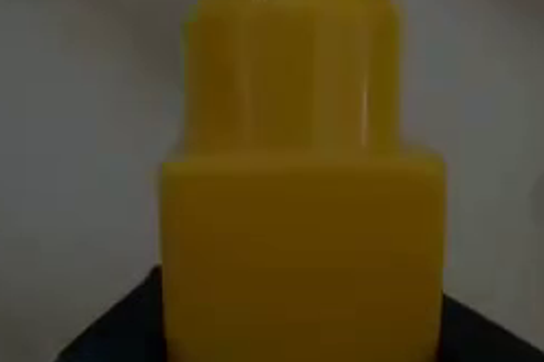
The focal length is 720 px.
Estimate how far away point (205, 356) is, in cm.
8.2
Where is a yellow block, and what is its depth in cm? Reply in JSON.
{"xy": [299, 194], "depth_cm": 8.0}
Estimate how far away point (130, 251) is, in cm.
27.7
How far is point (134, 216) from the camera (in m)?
0.279
